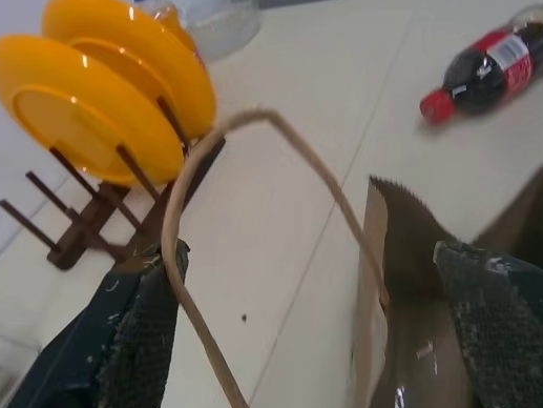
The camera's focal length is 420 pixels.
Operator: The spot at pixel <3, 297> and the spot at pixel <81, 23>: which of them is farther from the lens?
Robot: the spot at pixel <3, 297>
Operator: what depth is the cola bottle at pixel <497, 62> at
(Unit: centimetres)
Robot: around 35.0 cm
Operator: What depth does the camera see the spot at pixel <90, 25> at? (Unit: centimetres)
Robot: around 36.2 cm
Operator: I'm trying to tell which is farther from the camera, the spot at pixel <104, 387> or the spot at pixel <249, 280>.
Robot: the spot at pixel <249, 280>
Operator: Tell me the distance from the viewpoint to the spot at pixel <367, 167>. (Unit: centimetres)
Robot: around 38.2 cm
